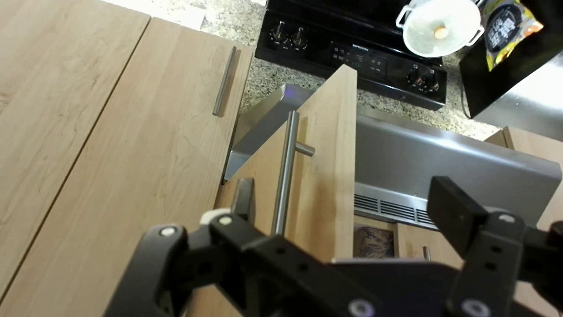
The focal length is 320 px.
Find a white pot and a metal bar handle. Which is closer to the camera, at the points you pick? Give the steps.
White pot: at (442, 27), depth ≈ 117.2 cm
Metal bar handle: at (233, 51), depth ≈ 78.7 cm
Comparison: 78.7 < 117.2
Closer: metal bar handle
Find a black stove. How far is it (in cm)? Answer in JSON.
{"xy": [321, 34], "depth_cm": 123.3}
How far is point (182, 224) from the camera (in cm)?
56.7
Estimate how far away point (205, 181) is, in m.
0.618
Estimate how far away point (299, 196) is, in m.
0.323
